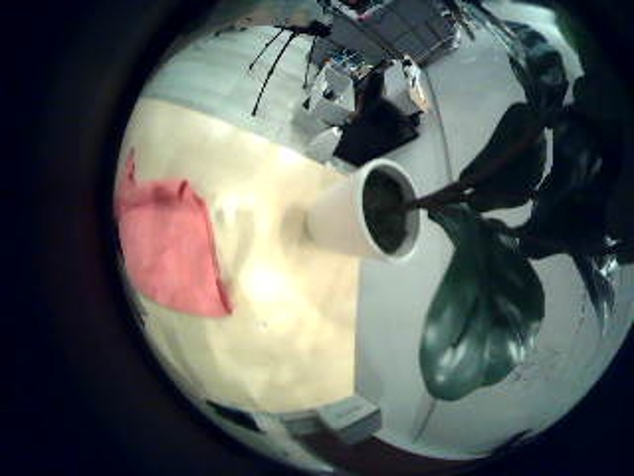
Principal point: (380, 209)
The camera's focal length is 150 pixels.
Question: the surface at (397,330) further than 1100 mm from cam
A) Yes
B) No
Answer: B) No

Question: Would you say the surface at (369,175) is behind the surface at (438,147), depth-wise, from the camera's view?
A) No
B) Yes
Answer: A) No

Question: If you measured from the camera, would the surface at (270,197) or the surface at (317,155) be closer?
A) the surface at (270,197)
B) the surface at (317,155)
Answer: A) the surface at (270,197)

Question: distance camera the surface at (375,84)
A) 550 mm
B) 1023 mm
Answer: B) 1023 mm

